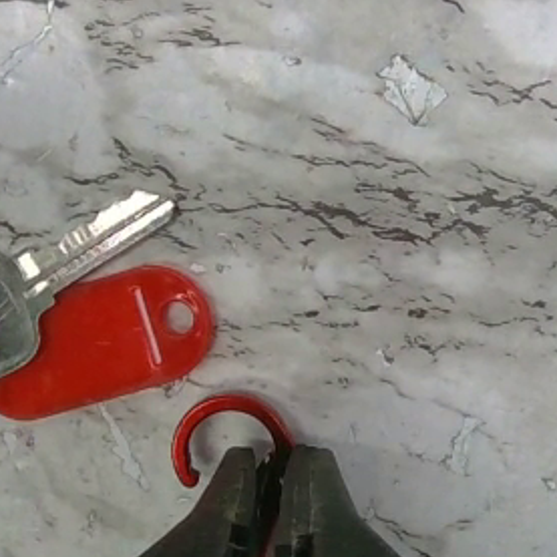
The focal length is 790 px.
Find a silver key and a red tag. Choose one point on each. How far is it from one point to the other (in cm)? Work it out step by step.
Silver key: at (5, 290), depth ≈ 14.8 cm
Red tag: at (121, 332), depth ≈ 14.7 cm
Gap in the image plane ≈ 2.4 cm
Depth gap = 14.8 − 14.7 = 0.1 cm
Total distance = √(gap in the image plane² + depth gap²) = √(2.4² + 0.1²) = 2.4 cm
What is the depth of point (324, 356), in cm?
14.9
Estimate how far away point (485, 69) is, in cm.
13.4
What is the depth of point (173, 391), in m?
0.153
